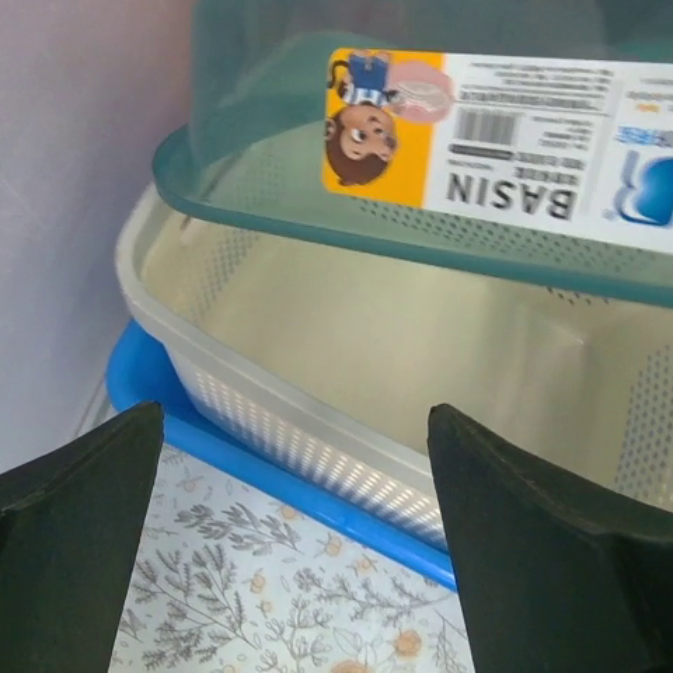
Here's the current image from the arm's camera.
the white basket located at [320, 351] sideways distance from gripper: right: 0.017 metres
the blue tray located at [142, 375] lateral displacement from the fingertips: left: 0.112 metres
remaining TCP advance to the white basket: 0.229 metres
